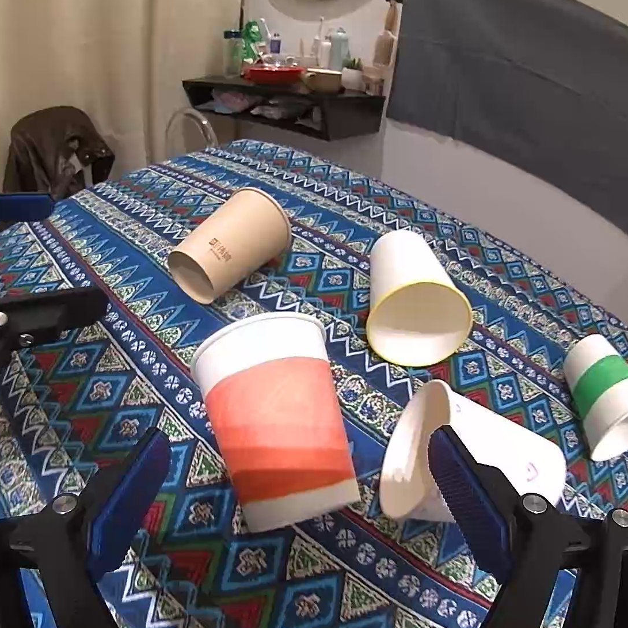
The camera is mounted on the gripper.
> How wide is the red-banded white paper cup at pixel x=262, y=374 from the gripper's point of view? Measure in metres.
0.057 m
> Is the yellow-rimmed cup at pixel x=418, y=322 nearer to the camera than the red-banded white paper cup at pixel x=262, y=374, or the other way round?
the red-banded white paper cup
